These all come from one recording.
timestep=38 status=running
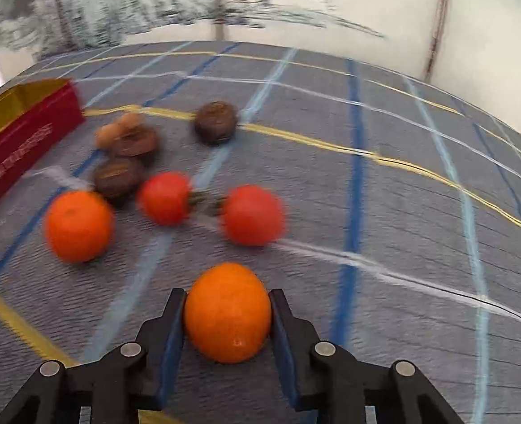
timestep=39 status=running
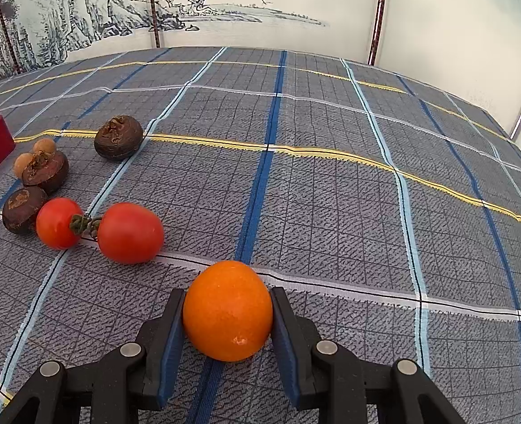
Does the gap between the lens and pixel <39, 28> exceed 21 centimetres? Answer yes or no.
yes
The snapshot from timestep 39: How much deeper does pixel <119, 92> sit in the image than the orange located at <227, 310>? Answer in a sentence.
Relative to the orange located at <227, 310>, pixel <119, 92> is further back by 19.7 centimetres.
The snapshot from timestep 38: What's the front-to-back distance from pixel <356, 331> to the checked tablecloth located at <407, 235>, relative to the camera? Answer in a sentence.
Relative to the camera, the checked tablecloth located at <407, 235> is deeper than pixel <356, 331> by 4.3 centimetres.
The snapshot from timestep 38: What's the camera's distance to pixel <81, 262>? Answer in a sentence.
The estimated depth of pixel <81, 262> from the camera is 13.5 centimetres.
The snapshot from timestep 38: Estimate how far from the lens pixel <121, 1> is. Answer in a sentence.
Measured from the camera, pixel <121, 1> is 50.1 centimetres away.
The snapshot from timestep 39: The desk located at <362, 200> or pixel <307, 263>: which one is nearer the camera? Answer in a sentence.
Looking at the desk located at <362, 200> and pixel <307, 263>, the camera sits closer to pixel <307, 263>.
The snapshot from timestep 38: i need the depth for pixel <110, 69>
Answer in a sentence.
The camera's distance to pixel <110, 69> comes out to 36.9 centimetres.
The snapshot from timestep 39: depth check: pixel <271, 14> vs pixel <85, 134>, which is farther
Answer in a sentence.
Of pixel <271, 14> and pixel <85, 134>, the more remote from the camera is pixel <271, 14>.
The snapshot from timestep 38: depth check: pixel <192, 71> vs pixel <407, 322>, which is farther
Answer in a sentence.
Given pixel <192, 71> and pixel <407, 322>, the farther one from the lens is pixel <192, 71>.
